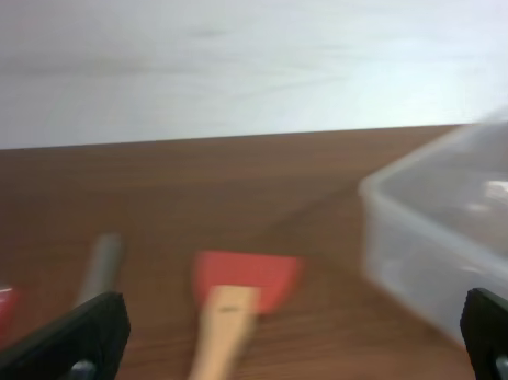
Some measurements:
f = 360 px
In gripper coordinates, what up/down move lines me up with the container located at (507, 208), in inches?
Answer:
5.7 down
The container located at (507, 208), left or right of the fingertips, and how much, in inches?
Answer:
10.1 to the right
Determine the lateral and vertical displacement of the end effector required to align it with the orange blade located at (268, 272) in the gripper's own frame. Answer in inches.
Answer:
1.1 to the left; 5.8 down
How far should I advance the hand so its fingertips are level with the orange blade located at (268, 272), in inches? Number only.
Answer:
7.5
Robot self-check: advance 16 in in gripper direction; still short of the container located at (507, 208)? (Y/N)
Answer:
N
